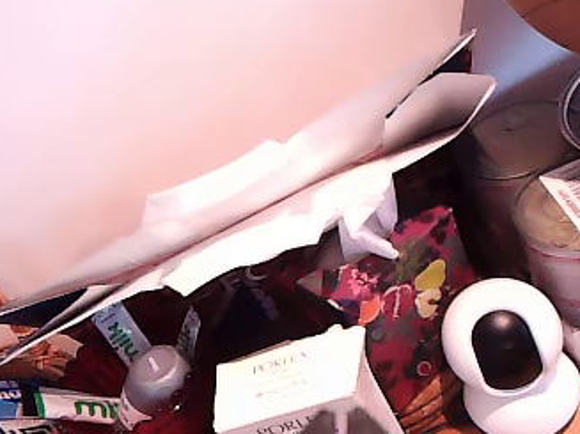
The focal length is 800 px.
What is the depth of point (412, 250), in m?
0.594
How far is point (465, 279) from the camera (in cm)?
63.8
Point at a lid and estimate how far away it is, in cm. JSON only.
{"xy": [520, 142], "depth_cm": 65.3}
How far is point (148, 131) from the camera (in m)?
0.640
